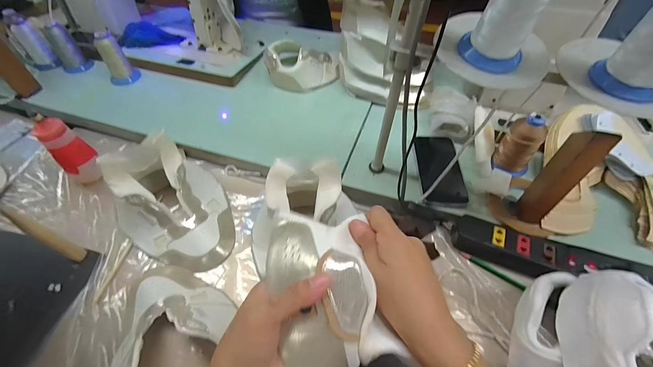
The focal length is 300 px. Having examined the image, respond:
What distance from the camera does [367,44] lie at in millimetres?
619

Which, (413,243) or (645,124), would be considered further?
(645,124)

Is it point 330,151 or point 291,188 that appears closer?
point 291,188

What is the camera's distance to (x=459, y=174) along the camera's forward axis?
1.794 feet

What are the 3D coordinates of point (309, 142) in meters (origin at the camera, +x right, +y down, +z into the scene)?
(-0.036, -0.087, 0.638)

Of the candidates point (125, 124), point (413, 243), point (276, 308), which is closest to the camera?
point (276, 308)

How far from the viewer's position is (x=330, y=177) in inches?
18.82

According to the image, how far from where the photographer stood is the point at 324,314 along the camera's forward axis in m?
0.233

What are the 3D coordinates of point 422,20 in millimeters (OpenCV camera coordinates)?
(105, -179, 334)

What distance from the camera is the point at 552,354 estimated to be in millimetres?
336

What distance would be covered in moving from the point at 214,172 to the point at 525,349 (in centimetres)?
56.0

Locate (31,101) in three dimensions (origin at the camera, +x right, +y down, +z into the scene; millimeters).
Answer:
(-717, -199, 737)

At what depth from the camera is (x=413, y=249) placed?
26.3 centimetres

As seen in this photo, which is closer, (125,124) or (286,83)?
(286,83)

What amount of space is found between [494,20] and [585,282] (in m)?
0.316

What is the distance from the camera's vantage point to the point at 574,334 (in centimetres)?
32.9

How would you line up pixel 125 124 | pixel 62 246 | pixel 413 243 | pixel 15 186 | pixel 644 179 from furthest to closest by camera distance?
pixel 125 124
pixel 15 186
pixel 644 179
pixel 62 246
pixel 413 243

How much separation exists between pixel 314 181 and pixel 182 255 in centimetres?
24.6

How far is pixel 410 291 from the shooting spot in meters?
0.241

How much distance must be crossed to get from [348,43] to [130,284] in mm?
594

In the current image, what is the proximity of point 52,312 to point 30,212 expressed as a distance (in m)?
0.227

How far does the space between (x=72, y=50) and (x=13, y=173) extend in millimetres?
347

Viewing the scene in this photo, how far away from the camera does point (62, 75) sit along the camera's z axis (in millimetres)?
795
